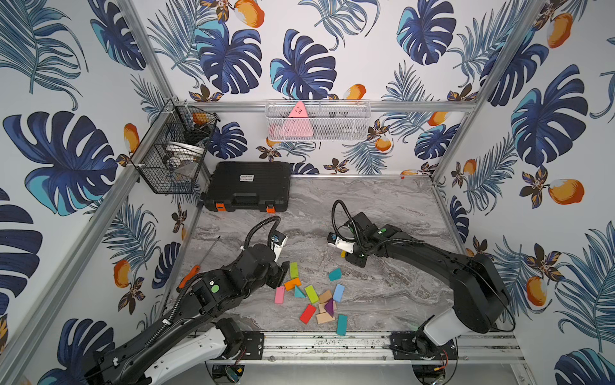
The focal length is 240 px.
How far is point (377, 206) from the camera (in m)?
1.118
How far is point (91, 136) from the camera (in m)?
0.600
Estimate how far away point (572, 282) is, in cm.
59.8
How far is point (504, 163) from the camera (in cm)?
82.5
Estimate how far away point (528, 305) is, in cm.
72.6
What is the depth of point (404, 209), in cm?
111.5
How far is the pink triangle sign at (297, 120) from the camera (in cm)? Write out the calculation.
Endpoints: (297, 104), (297, 136)
Actual size ≈ 11.9 cm
Size in the image = 136 - 104 = 32 px
Distance = focal length × actual size / size in the image = 240 × 11.9 / 32 = 89.2 cm
